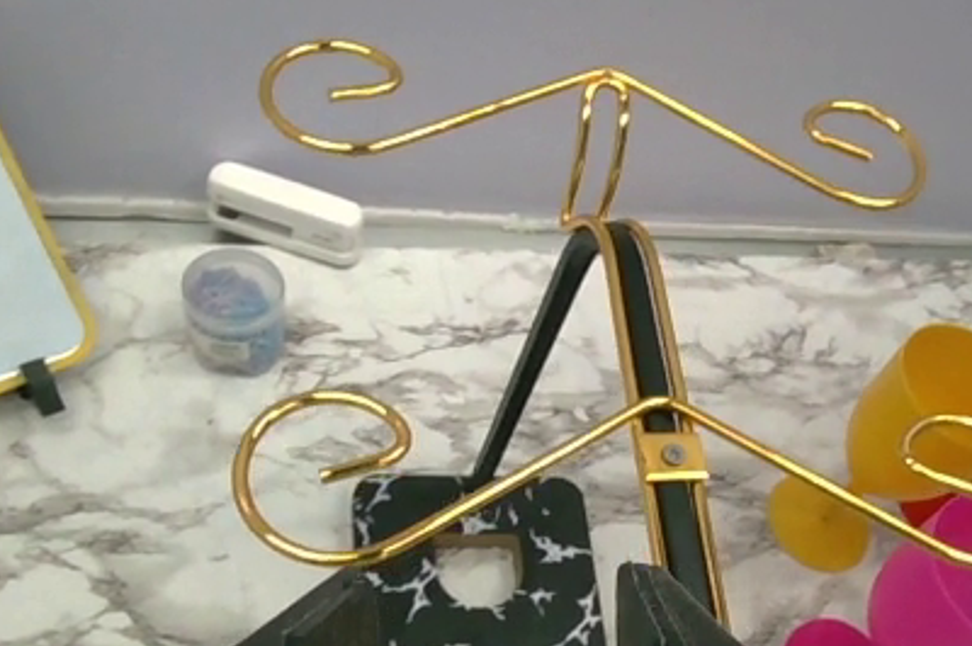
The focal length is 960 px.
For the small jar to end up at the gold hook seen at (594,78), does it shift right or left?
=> Right.
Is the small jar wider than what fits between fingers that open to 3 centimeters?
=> Yes.
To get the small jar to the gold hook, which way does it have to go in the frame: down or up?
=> Up.
